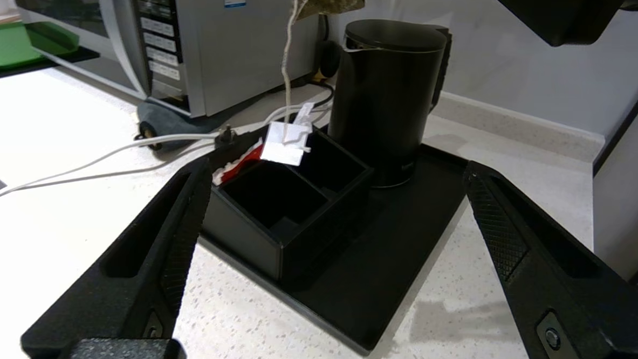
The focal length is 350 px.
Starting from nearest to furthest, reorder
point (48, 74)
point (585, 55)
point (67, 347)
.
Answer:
point (67, 347) → point (585, 55) → point (48, 74)

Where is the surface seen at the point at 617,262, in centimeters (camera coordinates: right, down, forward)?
(53.5, 14.9, 62.7)

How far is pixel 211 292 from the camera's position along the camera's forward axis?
0.32 metres

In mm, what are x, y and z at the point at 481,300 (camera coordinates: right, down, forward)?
(157, 117, 336)

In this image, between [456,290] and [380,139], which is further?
[380,139]

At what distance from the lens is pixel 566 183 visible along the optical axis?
51.5 centimetres

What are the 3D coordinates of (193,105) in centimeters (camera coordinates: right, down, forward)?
(-19.1, -11.2, 53.1)

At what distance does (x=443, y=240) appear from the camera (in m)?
0.40

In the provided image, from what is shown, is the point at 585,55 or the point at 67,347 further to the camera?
the point at 585,55

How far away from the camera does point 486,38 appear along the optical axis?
0.60m

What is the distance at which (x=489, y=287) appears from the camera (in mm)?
350

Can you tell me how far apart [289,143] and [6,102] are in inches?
21.39

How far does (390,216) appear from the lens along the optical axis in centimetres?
41.1

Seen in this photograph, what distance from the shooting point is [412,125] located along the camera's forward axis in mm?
430

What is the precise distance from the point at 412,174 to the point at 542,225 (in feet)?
1.30

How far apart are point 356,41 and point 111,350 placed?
1.272ft

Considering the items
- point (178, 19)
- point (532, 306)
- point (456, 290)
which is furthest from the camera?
point (178, 19)

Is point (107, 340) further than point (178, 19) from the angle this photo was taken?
No

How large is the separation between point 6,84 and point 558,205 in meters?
0.93

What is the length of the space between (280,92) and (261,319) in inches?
19.22

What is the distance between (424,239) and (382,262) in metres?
0.06

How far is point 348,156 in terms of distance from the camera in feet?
1.32

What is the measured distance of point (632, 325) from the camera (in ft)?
0.22
